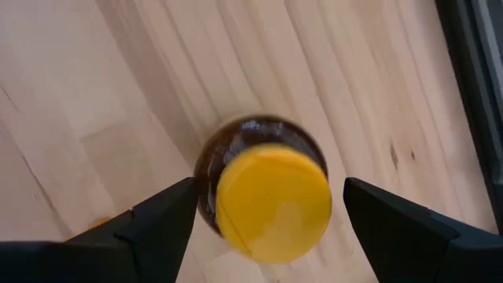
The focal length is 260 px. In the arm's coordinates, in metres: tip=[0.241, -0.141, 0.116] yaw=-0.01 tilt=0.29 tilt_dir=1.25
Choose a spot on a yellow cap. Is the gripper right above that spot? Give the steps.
Yellow cap: at (273, 189)
Going straight down, the gripper lands at: (274, 186)
Gap right in the picture ~ -0.002 m
Gap up in the picture ~ 0.001 m
Picture right, in the arm's axes = (cos(yaw), sin(yaw)) = (cos(-0.01), sin(-0.01)) = (1.000, -0.010)
Picture up, in the arm's axes = (-sin(yaw), cos(yaw)) = (0.010, 1.000)
Move = gap right * picture right + gap up * picture up = -0.002 * (1.000, -0.010) + 0.001 * (0.010, 1.000) = (-0.002, 0.001) m
New position = tip + move = (0.241, -0.141) + (-0.002, 0.001) = (0.239, -0.140) m
Length of the move = sqrt((-0.002)**2 + 0.001**2) = 0.002 m
Lined up (within 0.02 m)? 0.002 < 0.02, so yes
